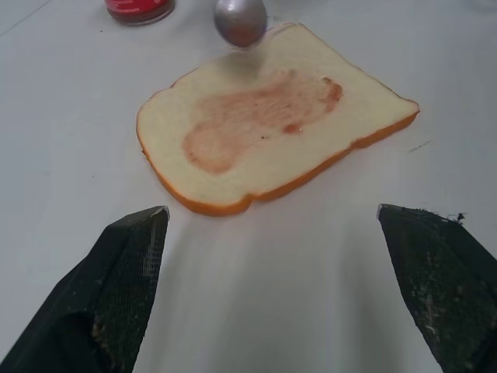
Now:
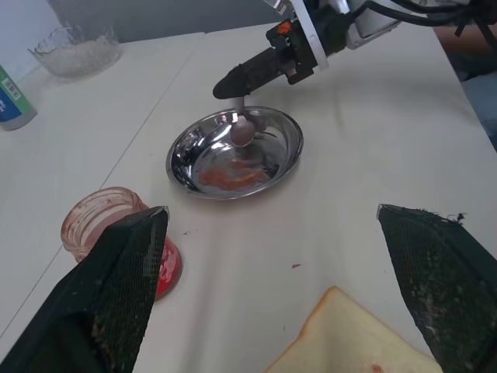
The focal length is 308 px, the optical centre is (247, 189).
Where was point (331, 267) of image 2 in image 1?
[308, 26]
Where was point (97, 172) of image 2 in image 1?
out of view
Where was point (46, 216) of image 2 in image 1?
out of view
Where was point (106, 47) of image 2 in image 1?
out of view
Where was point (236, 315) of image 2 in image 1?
[207, 44]
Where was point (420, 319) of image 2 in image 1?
on the gripper
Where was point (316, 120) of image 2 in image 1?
out of view
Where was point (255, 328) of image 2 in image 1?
[221, 53]
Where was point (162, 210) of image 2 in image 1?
on the gripper
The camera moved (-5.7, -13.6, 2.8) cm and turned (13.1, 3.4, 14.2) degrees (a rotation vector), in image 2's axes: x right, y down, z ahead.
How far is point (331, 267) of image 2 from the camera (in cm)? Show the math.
In image 1: (308, 26)
Lens distortion: small
Corrected for the turn = (308, 26) rotated by (-13.1, -3.4, -14.2) degrees = (255, 101)
Shift in y = 101 - 267 = -166 px
Pixels from centre = 101 - 189 = -88 px
Depth = (focal length × move down - pixels from centre × move ahead) / shift = (308 × (-13.6) - (-88) × 2.8) / (-166) = (-4188.8 - (-246.4)) / (-166) = -3942.4 / (-166) = 23.7 cm
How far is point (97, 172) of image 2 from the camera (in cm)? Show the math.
In image 1: out of view, so can't triangulate
Depth ≈ 36.7 cm
